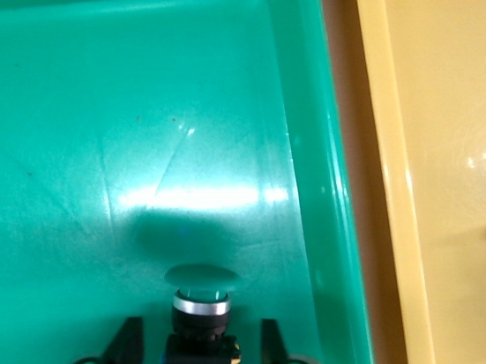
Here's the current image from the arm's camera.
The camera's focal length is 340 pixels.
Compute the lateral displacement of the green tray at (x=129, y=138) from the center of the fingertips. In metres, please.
Something like 0.043 m left.
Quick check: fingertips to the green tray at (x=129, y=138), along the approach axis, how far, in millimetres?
About 40 mm along the axis.
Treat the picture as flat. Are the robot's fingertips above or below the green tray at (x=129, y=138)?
In the picture, the robot's fingertips are below the green tray at (x=129, y=138).
